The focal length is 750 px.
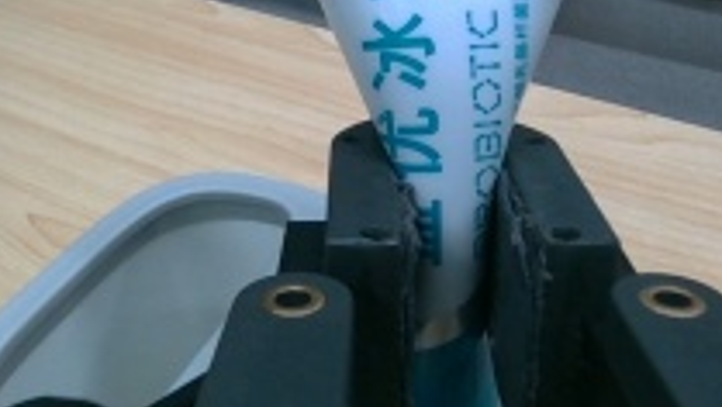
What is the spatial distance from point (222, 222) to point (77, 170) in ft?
0.647

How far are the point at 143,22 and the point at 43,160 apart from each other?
0.405 ft

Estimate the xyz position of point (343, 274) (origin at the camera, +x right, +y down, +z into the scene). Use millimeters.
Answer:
(-2, 7, 80)

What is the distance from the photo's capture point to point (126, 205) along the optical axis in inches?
5.75

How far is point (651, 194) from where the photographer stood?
1.026 ft

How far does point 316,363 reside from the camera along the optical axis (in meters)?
0.065

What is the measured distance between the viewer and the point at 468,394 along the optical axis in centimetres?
9.8

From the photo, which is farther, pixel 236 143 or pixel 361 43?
pixel 236 143

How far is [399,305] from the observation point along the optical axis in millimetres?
81

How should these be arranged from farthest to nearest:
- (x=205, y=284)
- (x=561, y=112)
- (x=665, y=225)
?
(x=561, y=112), (x=665, y=225), (x=205, y=284)

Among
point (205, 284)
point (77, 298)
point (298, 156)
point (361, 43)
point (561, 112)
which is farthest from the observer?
point (561, 112)

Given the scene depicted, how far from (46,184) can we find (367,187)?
0.269 metres

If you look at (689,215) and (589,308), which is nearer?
(589,308)

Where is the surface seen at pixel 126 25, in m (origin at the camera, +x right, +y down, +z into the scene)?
(-0.133, -0.101, 0.420)

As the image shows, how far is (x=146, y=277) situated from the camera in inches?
6.02

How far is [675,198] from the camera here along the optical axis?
0.311 m

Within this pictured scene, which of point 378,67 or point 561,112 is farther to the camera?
point 561,112

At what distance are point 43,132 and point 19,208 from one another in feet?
0.169

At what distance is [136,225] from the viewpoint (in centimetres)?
14.4

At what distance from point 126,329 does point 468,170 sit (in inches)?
3.56

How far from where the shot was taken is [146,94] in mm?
369

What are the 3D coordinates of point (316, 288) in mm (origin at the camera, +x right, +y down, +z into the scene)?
(-4, 8, 76)

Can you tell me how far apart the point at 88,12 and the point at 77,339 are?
1.107 ft
